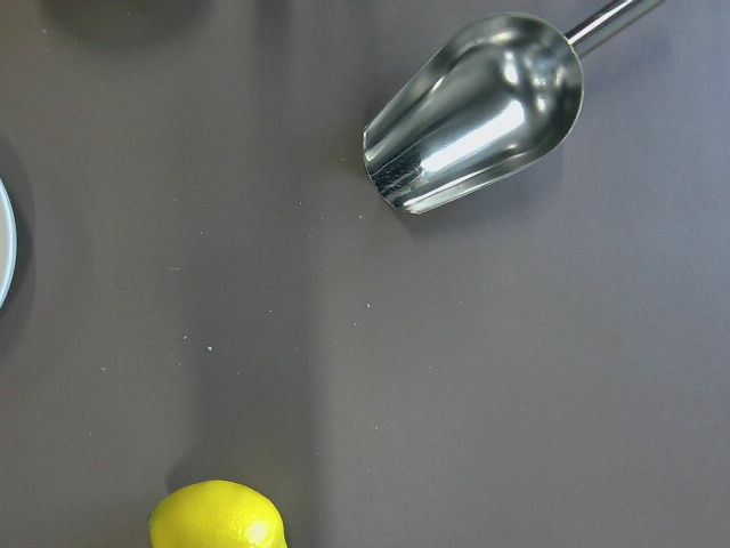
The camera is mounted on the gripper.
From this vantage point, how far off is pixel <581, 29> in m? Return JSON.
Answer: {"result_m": 0.325}
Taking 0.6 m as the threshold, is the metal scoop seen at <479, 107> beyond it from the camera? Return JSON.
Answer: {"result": false}
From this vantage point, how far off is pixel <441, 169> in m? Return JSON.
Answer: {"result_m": 0.352}
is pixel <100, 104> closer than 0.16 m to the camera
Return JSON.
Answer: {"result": false}
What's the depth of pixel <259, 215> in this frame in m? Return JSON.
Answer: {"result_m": 0.379}
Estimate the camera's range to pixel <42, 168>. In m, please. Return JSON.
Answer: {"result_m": 0.386}
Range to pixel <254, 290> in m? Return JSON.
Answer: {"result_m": 0.379}
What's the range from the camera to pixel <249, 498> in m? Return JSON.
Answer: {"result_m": 0.352}
